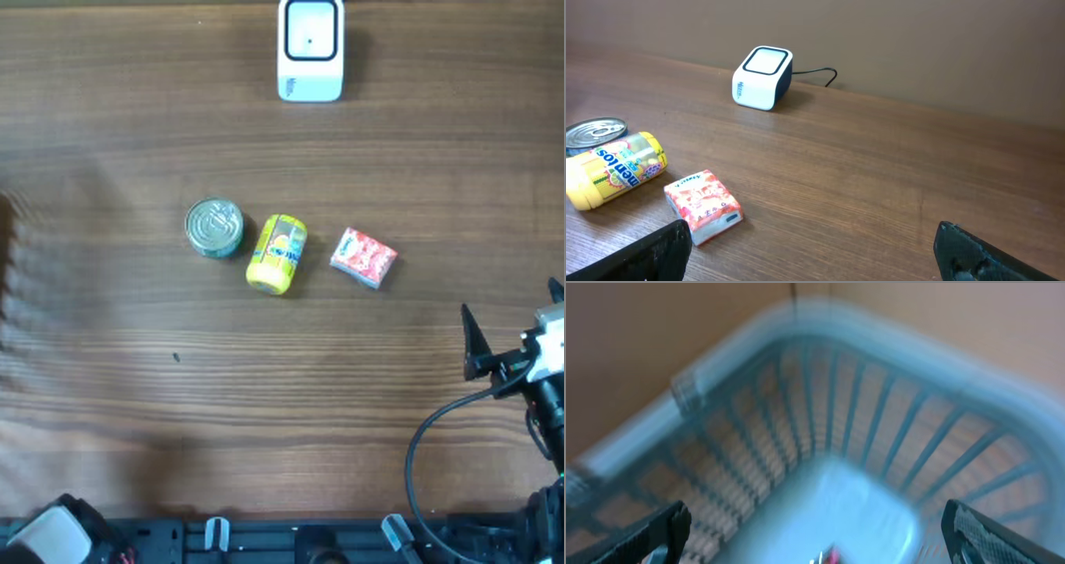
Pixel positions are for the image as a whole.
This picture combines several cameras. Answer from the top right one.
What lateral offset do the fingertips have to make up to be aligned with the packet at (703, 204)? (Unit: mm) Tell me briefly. Something like 109 mm to the left.
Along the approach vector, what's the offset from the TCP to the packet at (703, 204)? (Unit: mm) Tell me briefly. About 128 mm along the axis.
